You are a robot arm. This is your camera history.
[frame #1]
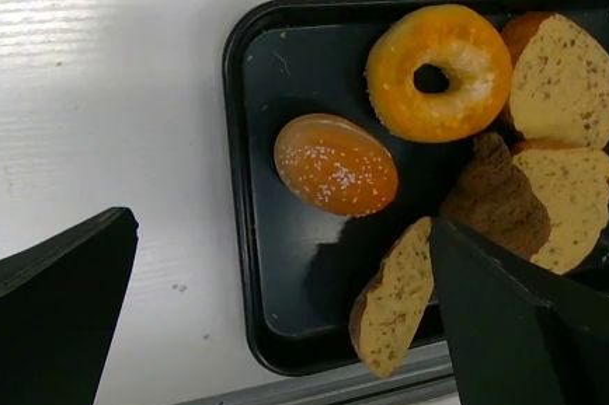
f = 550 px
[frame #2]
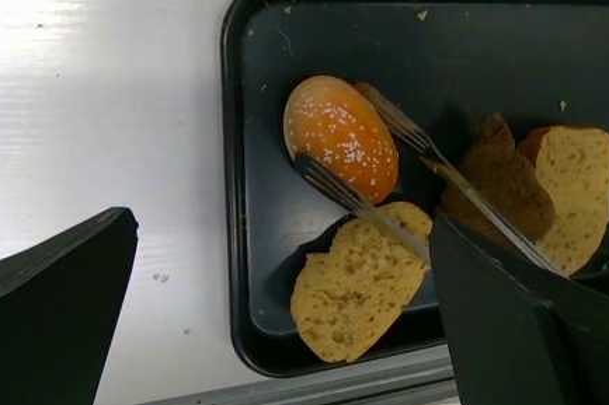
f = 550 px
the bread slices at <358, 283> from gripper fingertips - 0.197 meters
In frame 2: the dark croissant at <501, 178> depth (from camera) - 0.330 meters
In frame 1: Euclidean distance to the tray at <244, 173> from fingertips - 0.184 meters
